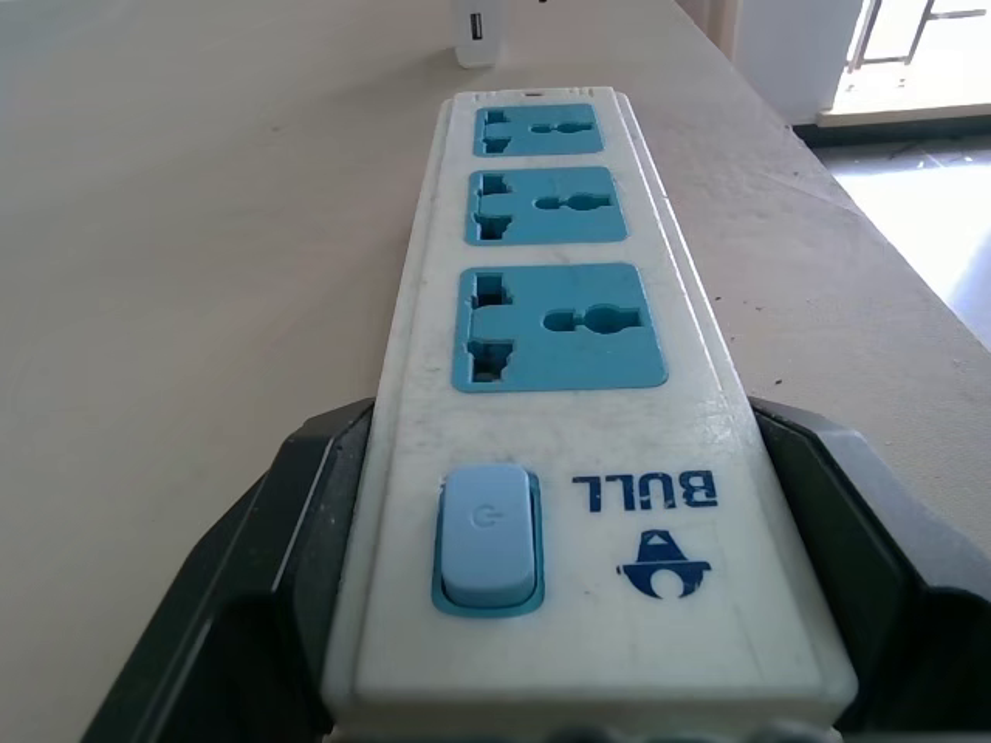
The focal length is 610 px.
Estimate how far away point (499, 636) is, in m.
0.07
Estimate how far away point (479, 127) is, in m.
0.16
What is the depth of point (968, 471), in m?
0.11
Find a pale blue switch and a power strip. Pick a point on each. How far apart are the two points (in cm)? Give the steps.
Pale blue switch: pixel (486, 506), depth ≈ 7.3 cm
Power strip: pixel (576, 553), depth ≈ 7.2 cm
Gap in the image plane ≈ 1.2 cm
Depth gap = 7.3 - 7.2 = 0.1 cm
Straight-line distance = √(gap in the image plane² + depth gap²) = √(1.2² + 0.1²) = 1.2 cm
